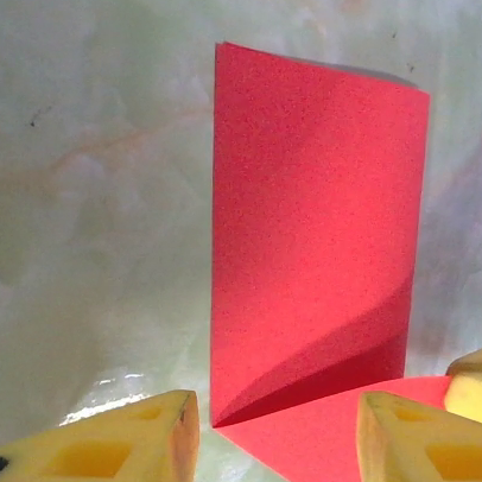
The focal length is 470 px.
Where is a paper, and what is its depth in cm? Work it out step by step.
Position in the image: (321, 144)
Edge pixels: (287, 477), (323, 66)
Apparent size = √((323 − 287)² + (477 − 66)²) = 413 px
Physical size ≈ 13.1 cm
Distance from the camera = focal length × physical size / apparent size = 470 × 13.1 / 413 = 14.9 cm
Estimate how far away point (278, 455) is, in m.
0.149
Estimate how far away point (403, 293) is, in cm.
19.4
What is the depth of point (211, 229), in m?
0.116
